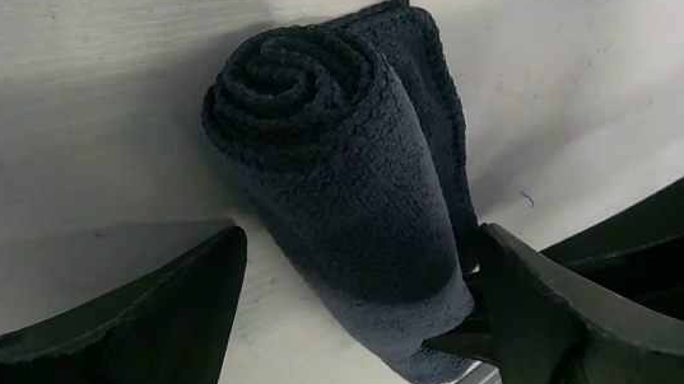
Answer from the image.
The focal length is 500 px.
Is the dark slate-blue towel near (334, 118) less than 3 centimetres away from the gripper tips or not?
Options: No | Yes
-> No
